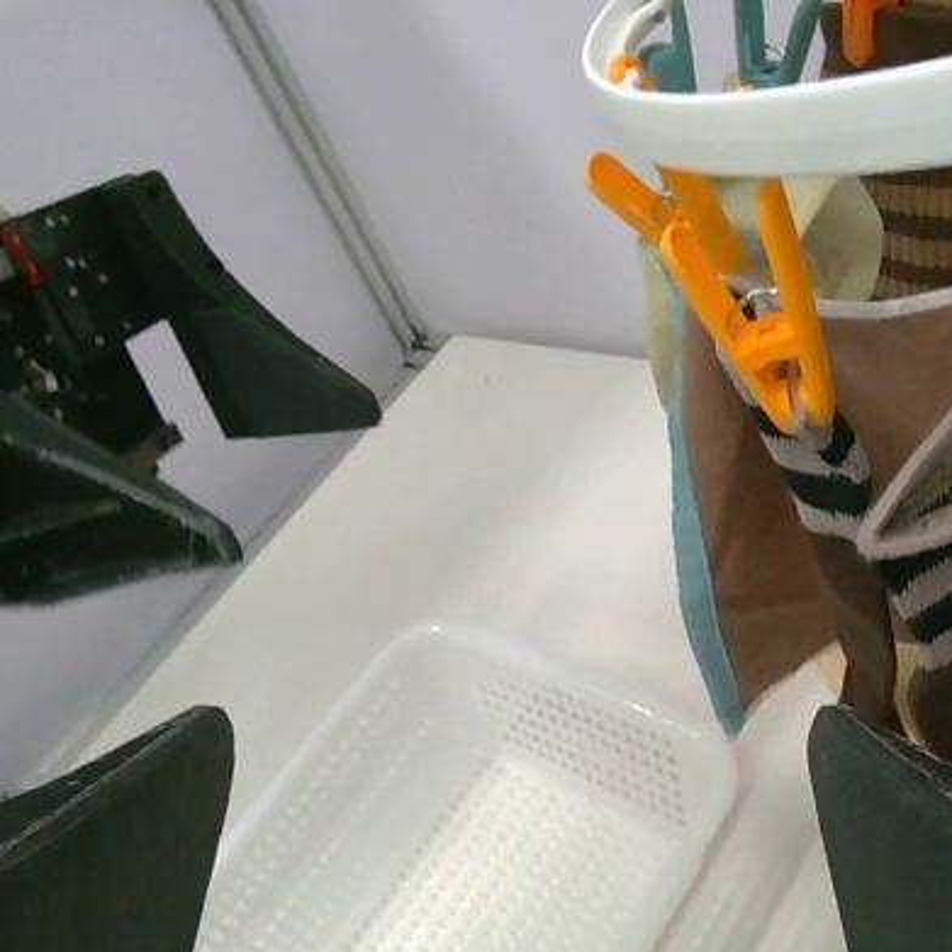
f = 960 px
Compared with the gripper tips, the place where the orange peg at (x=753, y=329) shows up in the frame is higher.
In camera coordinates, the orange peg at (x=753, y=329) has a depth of 24.2 cm.
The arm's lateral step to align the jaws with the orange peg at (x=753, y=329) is 5.7 cm right.
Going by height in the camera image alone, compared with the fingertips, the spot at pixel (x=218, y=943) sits lower.
